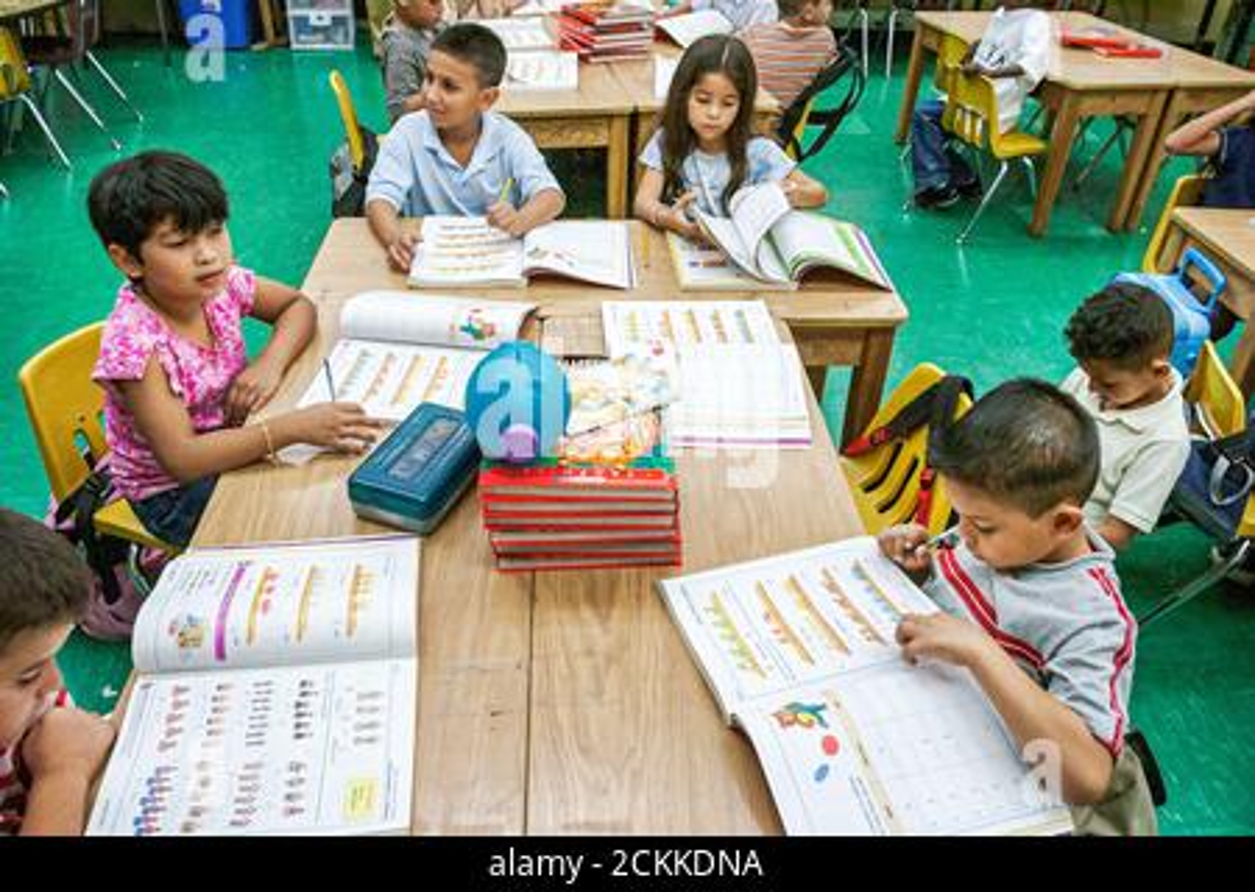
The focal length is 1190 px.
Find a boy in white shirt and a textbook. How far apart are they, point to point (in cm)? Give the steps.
Boy in white shirt: pixel (1128, 405), depth ≈ 199.0 cm
Textbook: pixel (852, 701), depth ≈ 130.8 cm
Offset across the image ≈ 68.3 cm
Depth offset = 199.0 − 130.8 = 68.2 cm
Straight-line distance = √(offset across the image² + depth offset²) = √(68.3² + 68.2²) = 96.5 cm
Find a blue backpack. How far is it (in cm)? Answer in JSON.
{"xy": [1186, 305], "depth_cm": 246.1}
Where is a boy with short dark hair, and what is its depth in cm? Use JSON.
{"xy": [1036, 597], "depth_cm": 140.0}
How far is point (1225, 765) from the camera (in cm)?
211.1
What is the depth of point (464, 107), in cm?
253.7
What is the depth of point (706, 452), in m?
1.698
